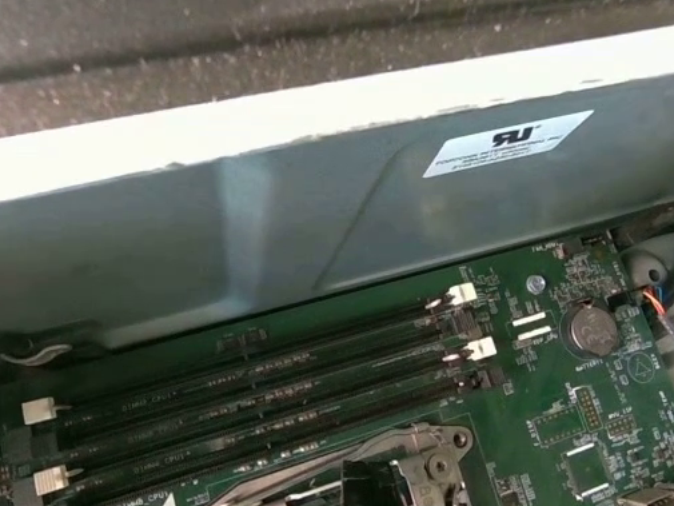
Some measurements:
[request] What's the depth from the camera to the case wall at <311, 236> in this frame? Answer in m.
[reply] 0.122m.
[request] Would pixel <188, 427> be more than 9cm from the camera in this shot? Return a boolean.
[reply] True
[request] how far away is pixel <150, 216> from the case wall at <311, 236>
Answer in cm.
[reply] 3.9cm.
